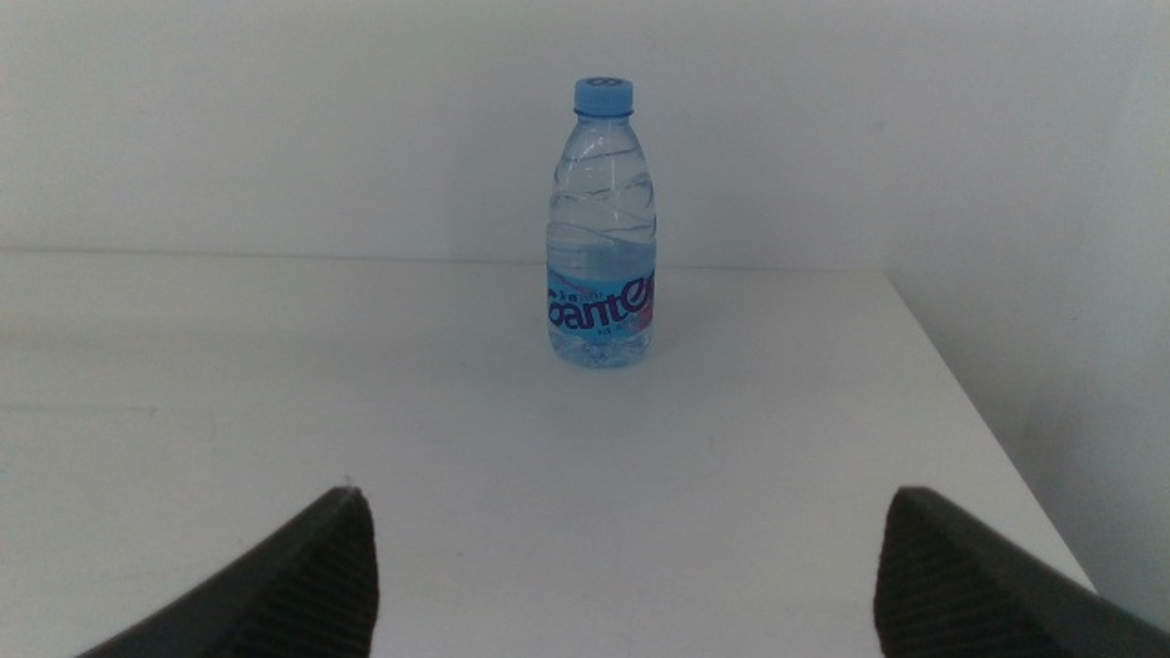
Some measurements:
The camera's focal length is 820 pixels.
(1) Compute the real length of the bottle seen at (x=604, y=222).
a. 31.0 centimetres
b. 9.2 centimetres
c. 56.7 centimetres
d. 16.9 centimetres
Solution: d
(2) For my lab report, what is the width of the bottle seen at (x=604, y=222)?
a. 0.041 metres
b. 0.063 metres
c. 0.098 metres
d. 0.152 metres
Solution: b
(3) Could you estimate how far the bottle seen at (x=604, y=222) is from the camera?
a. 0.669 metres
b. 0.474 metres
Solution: b
